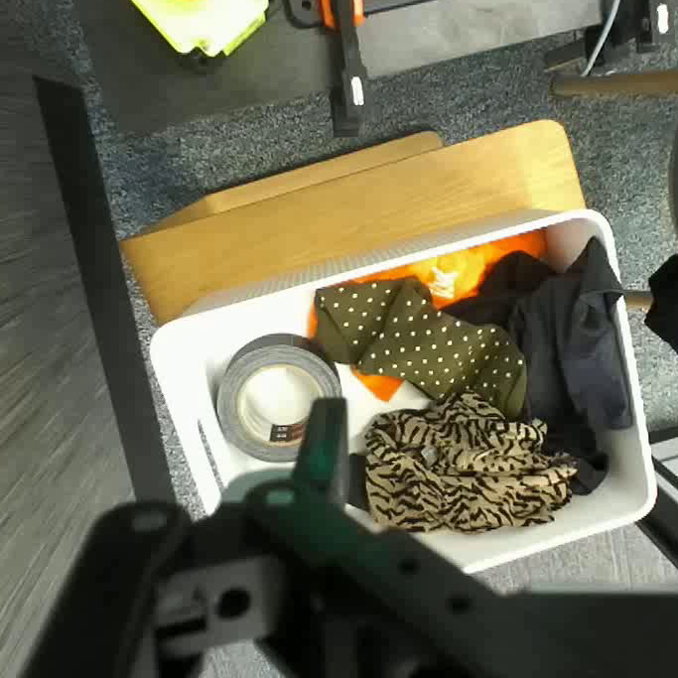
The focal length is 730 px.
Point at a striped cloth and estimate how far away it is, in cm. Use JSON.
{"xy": [464, 471], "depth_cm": 69.3}
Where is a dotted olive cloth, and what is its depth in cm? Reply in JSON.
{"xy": [426, 345], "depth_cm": 68.4}
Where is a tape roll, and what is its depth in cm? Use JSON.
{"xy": [255, 409], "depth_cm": 73.5}
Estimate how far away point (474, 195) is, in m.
0.73
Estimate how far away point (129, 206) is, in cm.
132.8
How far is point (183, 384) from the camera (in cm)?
60.9
